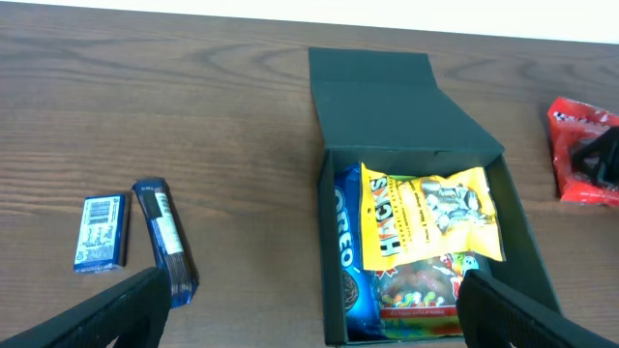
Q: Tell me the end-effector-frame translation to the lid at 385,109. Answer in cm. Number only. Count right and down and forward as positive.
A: (9.4, 3.1, 33.1)
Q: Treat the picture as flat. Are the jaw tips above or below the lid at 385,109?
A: Below
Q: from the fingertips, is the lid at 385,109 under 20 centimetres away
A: Nope
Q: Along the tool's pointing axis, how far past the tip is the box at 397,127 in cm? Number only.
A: 28.5
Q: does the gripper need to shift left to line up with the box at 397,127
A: Nope
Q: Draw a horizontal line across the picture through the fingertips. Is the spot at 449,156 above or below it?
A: Above
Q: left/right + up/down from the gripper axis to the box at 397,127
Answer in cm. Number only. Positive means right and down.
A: (10.0, 4.0)
